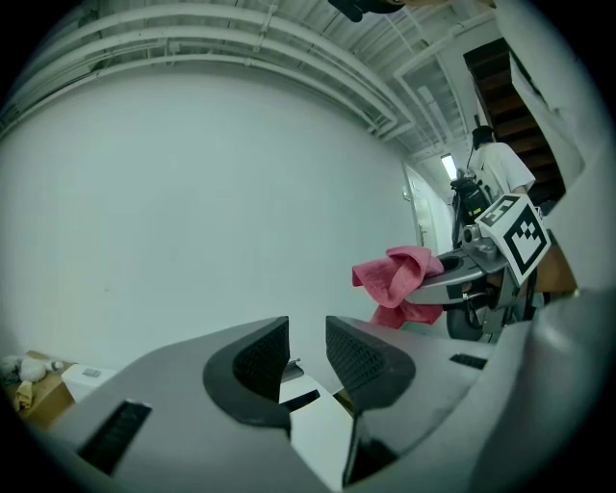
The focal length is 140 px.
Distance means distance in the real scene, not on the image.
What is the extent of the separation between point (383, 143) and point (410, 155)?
852 mm

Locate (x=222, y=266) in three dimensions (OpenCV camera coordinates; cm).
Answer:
(-38.3, 8.8, 60.0)

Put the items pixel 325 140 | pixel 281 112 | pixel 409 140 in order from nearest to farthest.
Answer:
1. pixel 281 112
2. pixel 325 140
3. pixel 409 140

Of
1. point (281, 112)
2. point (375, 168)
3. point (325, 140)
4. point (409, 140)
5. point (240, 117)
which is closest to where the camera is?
point (240, 117)

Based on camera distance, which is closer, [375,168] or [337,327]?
[337,327]

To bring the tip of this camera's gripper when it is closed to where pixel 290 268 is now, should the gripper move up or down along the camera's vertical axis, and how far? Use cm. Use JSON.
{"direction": "down", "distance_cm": 6.1}

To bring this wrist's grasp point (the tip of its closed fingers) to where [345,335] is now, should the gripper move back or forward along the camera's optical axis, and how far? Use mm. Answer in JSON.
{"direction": "back", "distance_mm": 23}

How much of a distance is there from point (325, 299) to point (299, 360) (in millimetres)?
393

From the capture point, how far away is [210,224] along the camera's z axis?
587 mm

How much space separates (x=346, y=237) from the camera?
99.6cm

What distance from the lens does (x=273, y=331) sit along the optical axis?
8.9 centimetres

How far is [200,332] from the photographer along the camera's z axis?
1.671 ft

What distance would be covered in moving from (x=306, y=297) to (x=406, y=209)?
5.481ft

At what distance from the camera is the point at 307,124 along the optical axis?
3.052 ft

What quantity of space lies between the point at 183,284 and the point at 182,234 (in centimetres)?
21.7

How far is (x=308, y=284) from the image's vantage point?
2.656ft

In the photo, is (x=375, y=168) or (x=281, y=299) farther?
(x=375, y=168)

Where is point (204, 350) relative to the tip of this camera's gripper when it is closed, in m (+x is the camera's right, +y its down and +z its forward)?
(-0.058, -0.003, -0.057)

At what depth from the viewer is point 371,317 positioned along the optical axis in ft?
3.495

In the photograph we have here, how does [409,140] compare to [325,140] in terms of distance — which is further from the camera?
[409,140]

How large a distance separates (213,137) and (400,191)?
1.950m

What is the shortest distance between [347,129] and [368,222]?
0.968 meters

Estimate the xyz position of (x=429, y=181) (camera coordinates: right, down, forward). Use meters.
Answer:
(2.743, -1.474, 2.549)

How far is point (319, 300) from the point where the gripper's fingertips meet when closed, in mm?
774

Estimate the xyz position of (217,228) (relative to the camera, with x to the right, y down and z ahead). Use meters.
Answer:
(-0.415, -0.083, 0.601)

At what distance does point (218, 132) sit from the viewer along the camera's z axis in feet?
2.016

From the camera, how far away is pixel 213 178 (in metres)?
0.602
